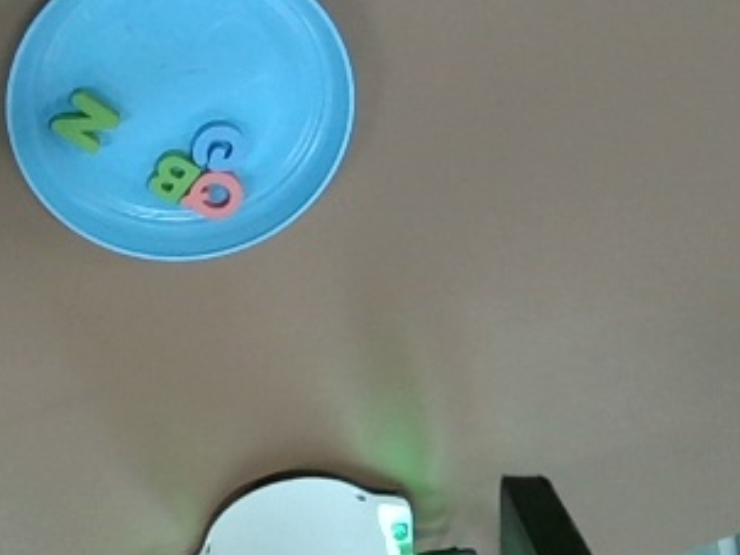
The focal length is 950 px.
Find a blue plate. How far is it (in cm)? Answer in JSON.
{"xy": [189, 37], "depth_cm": 54.4}
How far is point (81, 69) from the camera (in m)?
0.54
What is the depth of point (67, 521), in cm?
70.4
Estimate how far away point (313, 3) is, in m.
0.52
